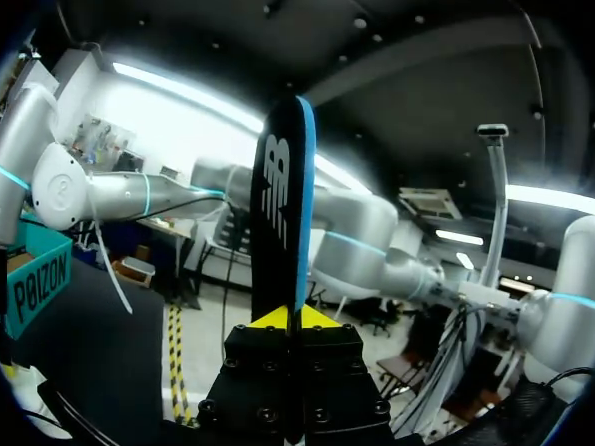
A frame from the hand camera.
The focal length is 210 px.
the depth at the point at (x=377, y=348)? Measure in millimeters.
2758 mm
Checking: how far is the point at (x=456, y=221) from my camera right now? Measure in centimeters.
393.4 cm
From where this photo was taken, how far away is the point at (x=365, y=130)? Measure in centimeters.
320.8 cm
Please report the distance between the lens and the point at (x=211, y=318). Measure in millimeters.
2066 mm
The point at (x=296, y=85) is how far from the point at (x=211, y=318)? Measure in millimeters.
3341 mm
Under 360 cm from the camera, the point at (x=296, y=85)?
yep
